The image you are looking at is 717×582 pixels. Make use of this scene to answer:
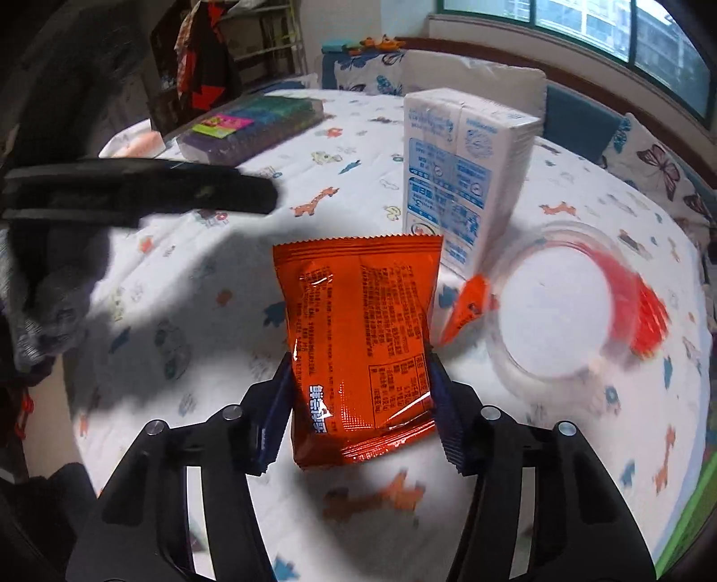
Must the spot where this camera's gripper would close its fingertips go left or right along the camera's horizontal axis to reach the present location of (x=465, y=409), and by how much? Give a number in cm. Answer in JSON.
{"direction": "right", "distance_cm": 3.3}

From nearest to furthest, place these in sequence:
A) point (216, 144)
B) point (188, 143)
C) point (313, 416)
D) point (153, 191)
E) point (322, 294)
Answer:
point (153, 191)
point (313, 416)
point (322, 294)
point (216, 144)
point (188, 143)

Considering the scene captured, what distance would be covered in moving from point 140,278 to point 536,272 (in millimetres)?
342

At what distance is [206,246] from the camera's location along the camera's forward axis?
0.724 ft

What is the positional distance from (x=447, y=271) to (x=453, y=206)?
0.050 metres

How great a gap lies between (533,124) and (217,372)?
22.2 centimetres

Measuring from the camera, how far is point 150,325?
172 mm

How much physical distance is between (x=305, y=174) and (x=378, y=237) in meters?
0.193

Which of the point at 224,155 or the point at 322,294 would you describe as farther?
the point at 224,155

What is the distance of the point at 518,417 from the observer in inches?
4.65

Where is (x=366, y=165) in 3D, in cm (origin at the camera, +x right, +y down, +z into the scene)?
(0.6, -13.2, 27.6)

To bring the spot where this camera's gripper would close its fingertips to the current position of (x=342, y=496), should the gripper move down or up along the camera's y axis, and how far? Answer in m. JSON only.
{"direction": "down", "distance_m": 0.062}

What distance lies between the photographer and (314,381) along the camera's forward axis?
101 mm

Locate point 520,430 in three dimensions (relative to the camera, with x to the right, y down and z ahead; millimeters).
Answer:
(50, 44, 68)

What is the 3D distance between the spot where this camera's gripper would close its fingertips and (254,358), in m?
0.069

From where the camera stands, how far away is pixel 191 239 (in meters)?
0.229

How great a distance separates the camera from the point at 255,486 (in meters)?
0.107

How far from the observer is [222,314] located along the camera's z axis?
17.4 cm

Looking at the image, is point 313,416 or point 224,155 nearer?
point 313,416

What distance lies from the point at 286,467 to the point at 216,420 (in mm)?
67

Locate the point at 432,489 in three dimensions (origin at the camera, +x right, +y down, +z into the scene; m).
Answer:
(0.034, 0.096, 0.103)

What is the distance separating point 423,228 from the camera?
0.572ft

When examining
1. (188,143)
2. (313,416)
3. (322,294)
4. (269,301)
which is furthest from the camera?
(188,143)

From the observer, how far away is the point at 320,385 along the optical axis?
0.330 feet

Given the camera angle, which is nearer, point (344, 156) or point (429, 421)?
point (429, 421)

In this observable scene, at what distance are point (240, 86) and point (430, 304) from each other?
1.597m

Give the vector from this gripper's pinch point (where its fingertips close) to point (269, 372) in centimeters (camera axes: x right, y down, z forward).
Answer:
(-5.3, 1.1, 1.8)
